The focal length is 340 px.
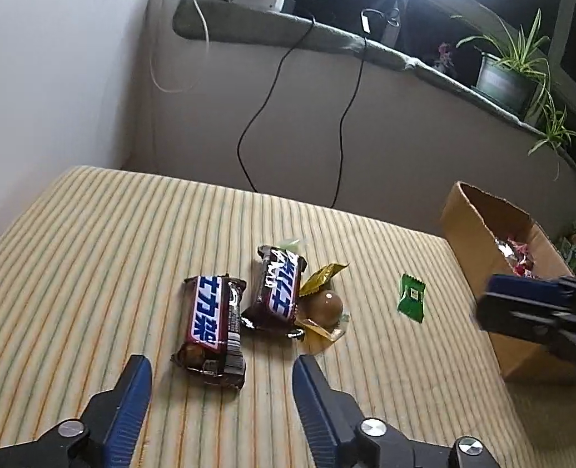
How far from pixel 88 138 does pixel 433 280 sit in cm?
44.8

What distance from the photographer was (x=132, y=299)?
19.6 centimetres

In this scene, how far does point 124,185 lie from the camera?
0.955 feet

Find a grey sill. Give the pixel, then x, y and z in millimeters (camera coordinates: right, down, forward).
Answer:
[284, 27], at (11, -358, 517)

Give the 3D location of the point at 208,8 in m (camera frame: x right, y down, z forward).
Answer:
(-0.113, -0.392, 0.484)

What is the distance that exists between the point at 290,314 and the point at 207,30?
20.27 inches

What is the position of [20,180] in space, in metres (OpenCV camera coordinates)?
(-0.241, -0.058, 0.242)

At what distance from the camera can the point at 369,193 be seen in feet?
2.350

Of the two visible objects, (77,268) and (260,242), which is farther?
(260,242)

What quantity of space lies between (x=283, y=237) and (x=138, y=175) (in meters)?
0.154

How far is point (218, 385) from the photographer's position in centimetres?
16.8

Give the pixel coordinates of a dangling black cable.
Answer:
(257, 113)

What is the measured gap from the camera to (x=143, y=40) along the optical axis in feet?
1.599

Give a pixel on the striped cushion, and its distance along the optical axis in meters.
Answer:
(96, 260), 0.211 meters

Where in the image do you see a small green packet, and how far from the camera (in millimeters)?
[411, 297], 279 millimeters

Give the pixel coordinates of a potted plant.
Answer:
(507, 77)

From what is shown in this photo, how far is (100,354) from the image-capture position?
158 millimetres

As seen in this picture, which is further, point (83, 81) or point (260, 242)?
point (83, 81)

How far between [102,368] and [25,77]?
0.255 meters

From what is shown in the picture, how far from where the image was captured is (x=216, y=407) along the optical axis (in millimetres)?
159

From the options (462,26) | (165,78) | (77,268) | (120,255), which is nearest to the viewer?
(77,268)

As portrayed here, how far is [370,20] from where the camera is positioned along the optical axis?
0.619 meters

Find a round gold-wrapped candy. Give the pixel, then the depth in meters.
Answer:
(323, 307), 0.230 meters
